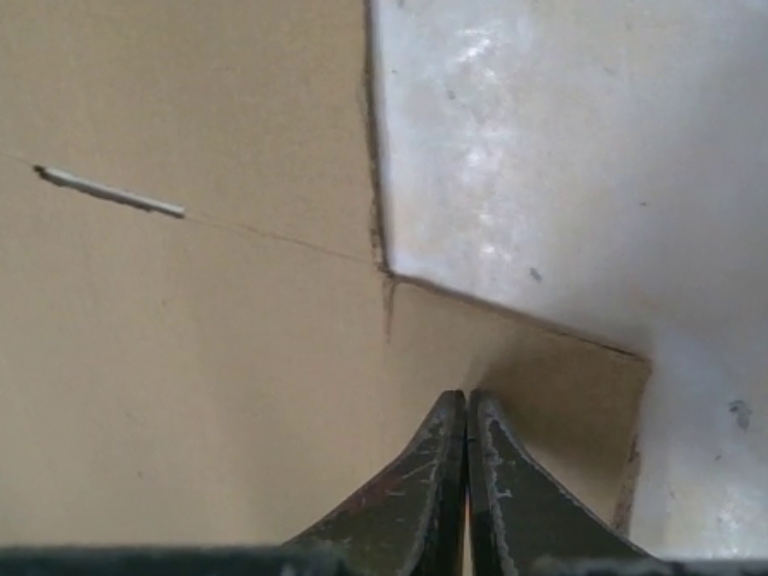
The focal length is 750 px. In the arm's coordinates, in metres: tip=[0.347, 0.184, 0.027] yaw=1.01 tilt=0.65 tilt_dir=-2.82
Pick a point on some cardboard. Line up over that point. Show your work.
Cardboard: at (79, 370)
Where the gripper would land: (494, 379)
Error right in the image ~ -0.163 m
Error up in the image ~ -0.053 m
Image right, in the arm's axes = (cos(yaw), sin(yaw)) = (cos(1.01), sin(1.01)) = (0.532, 0.847)
Image up, in the arm's axes = (-sin(yaw), cos(yaw)) = (-0.847, 0.532)
Move = error right * image right + error up * image up = -0.163 * (0.532, 0.847) + (-0.053) * (-0.847, 0.532) = (-0.042, -0.166) m
New position = tip + move = (0.347, 0.184) + (-0.042, -0.166) = (0.305, 0.018) m
Distance to move = sqrt((-0.042)**2 + (-0.166)**2) = 0.171 m
Lined up to begin with (within 0.02 m)? 0.171 >= 0.02, so no
